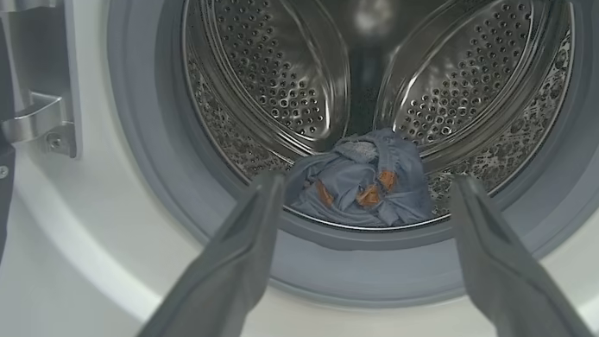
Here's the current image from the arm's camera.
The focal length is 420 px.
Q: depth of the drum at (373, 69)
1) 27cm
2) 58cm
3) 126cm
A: 2) 58cm
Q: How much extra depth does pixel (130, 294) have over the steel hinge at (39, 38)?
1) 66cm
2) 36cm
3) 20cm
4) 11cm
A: 4) 11cm
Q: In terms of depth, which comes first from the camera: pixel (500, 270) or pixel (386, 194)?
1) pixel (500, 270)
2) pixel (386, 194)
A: 1) pixel (500, 270)
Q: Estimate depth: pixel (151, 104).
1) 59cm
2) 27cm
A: 2) 27cm
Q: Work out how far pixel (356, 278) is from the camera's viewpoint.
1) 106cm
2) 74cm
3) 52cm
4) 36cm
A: 4) 36cm
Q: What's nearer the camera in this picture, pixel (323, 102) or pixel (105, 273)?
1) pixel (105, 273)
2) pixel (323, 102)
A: 1) pixel (105, 273)
